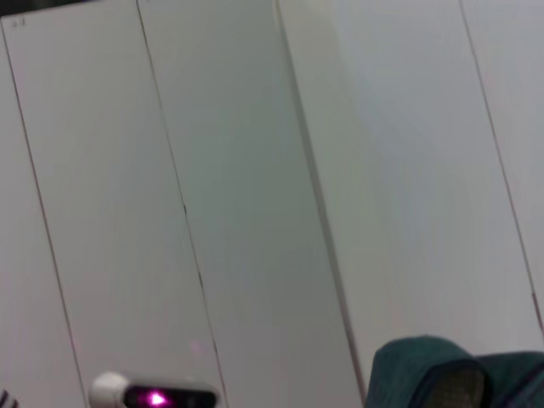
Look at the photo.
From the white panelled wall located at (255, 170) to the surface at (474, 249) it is 0.85 metres.
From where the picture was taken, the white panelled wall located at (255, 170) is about 1.49 metres away.
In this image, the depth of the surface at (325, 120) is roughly 1.31 metres.
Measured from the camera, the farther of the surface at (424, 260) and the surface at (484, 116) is the surface at (424, 260).
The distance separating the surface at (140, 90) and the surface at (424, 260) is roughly 0.98 metres.
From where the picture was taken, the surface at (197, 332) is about 1.46 metres away.
